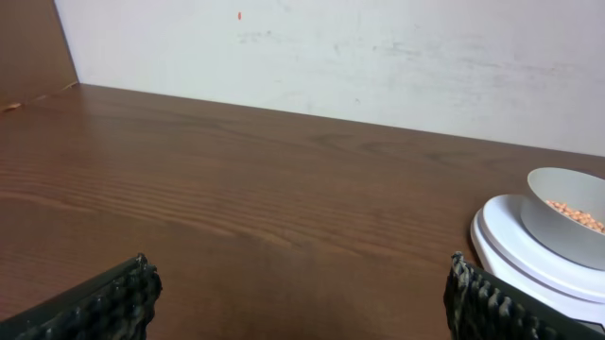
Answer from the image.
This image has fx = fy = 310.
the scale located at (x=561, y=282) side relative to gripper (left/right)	right
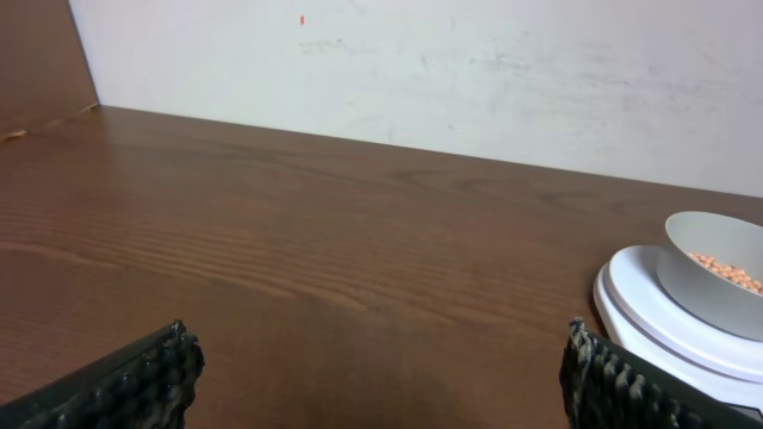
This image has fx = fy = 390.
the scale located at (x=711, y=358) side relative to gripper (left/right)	right
